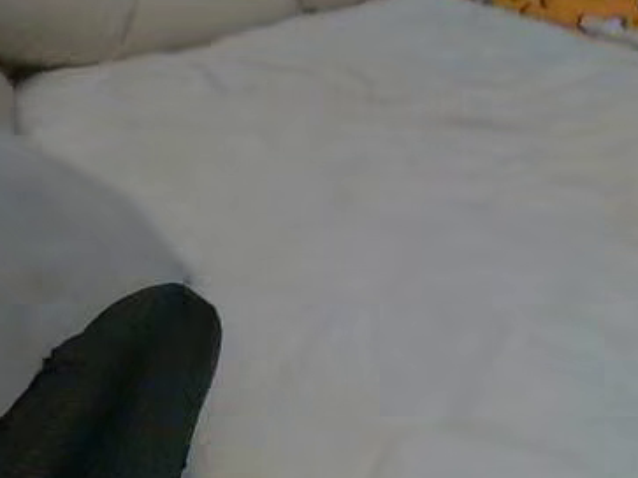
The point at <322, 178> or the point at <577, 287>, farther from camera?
point at <322, 178>
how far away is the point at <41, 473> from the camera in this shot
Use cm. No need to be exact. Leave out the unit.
6
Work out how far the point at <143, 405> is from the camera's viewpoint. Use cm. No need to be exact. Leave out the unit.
8
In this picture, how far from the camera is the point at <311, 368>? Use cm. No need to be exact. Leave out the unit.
43
